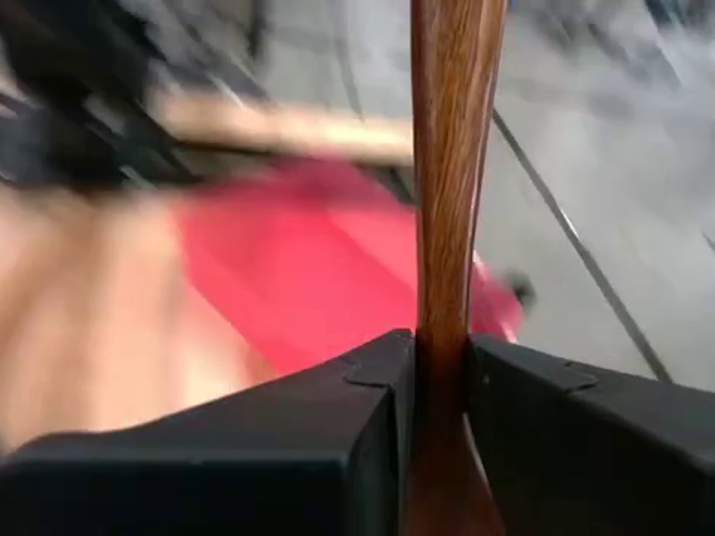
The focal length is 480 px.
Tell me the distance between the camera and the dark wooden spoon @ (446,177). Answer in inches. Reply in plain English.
3.8 inches from the camera.
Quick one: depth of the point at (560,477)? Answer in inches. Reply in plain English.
Maybe 2.5 inches.
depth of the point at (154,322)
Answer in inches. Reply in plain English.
15.5 inches or so.
